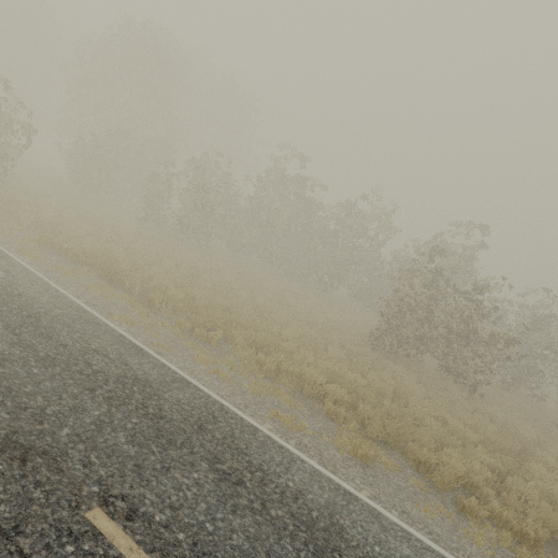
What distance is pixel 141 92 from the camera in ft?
92.4

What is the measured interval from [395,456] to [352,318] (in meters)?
11.6

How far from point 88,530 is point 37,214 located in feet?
48.8

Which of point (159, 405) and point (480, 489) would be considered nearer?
point (159, 405)

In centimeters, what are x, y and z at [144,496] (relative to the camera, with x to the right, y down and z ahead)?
(-150, 243, 410)

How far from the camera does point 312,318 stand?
17.2 meters

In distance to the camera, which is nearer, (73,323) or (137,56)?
(73,323)

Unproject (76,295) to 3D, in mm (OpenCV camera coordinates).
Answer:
(-5027, 408, 9350)

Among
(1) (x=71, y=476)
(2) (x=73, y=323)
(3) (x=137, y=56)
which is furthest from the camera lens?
(3) (x=137, y=56)

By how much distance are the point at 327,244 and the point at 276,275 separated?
4152mm

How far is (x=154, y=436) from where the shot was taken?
5.17 metres

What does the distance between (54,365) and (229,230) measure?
65.2 feet

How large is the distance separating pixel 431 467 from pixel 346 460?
6.95ft

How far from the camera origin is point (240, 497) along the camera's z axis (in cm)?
480

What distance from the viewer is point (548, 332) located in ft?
65.0

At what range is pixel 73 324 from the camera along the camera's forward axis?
737 cm

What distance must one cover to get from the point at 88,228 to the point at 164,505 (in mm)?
13815

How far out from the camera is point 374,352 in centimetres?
1725

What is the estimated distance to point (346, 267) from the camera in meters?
24.8

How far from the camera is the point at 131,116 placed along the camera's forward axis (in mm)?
29672

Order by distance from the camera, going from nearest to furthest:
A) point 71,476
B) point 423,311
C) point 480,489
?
point 71,476 < point 480,489 < point 423,311
